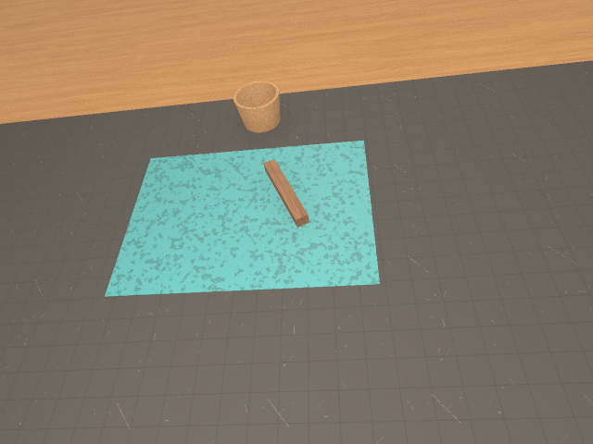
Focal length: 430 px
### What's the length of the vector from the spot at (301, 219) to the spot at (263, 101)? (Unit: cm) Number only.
26.7

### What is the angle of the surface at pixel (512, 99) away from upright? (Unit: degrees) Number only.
90

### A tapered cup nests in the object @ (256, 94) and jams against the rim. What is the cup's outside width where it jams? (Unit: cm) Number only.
6.5

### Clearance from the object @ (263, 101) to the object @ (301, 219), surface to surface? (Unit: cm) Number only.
8.5

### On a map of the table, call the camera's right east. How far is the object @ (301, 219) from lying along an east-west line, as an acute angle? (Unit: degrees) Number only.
67

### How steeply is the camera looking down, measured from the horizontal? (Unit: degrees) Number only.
51

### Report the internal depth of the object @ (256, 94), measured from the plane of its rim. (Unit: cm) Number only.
4.8

